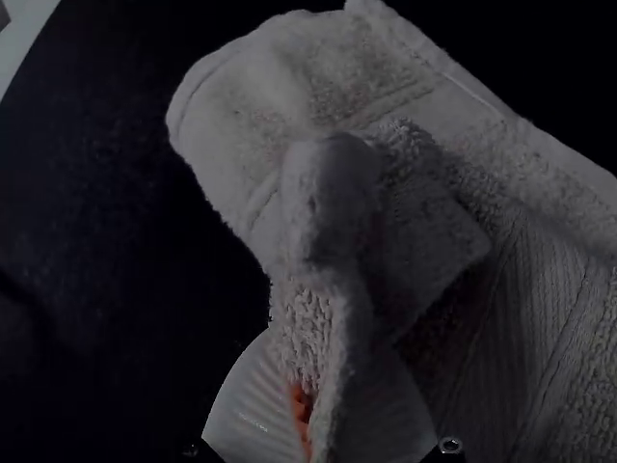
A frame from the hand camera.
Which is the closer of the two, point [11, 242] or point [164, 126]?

Point [164, 126], I think.

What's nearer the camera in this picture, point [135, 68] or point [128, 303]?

Should be point [128, 303].

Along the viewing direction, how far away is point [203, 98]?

18.4 centimetres from the camera.

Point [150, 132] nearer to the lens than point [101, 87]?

Yes.

